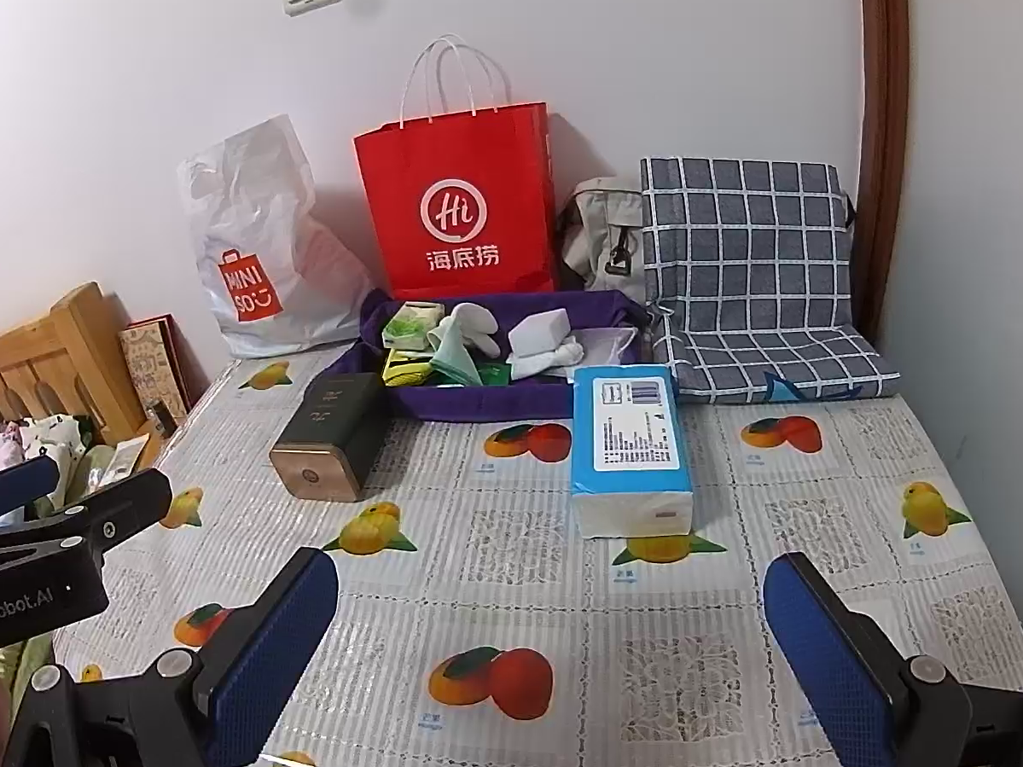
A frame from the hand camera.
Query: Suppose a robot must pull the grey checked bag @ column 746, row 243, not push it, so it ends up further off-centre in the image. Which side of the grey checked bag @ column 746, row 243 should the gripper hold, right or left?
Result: right
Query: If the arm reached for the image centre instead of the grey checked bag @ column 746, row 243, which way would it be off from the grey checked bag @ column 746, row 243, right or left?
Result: left
